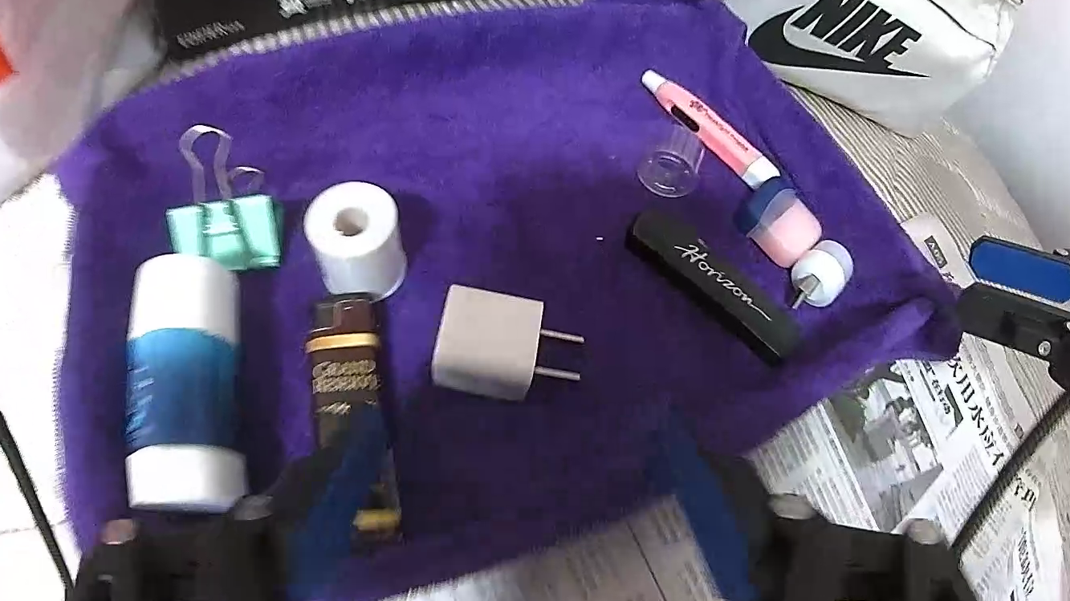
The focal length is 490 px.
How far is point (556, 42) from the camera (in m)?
0.228
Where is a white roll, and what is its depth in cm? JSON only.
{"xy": [353, 221], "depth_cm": 15.1}
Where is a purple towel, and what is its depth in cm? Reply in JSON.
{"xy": [505, 127], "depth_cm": 21.5}
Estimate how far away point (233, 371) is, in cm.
12.9
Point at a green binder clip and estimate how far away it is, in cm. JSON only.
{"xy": [238, 233], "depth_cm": 15.5}
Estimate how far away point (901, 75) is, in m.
0.244
